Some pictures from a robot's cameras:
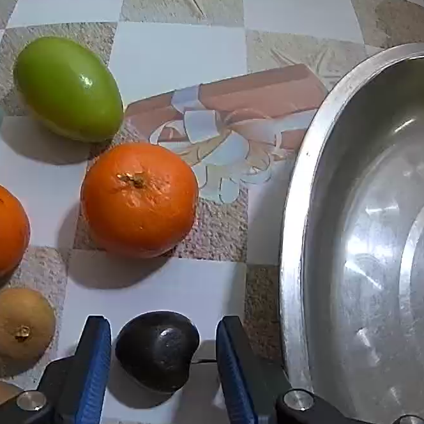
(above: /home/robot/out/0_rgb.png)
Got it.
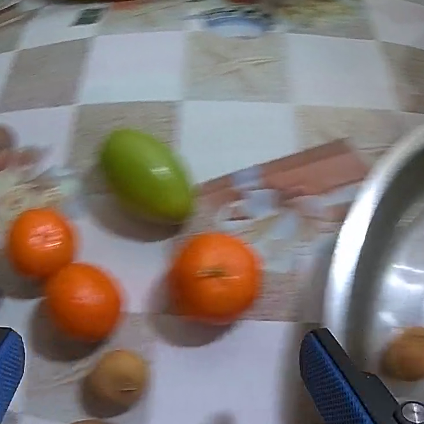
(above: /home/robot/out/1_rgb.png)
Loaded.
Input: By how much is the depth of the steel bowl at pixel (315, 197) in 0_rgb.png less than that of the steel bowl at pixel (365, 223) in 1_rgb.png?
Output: 2.9 centimetres.
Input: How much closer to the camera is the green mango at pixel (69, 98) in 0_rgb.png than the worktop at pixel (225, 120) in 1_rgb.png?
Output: 7.3 centimetres.
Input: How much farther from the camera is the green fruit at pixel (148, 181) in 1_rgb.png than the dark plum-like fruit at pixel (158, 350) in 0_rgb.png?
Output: 5.9 centimetres.
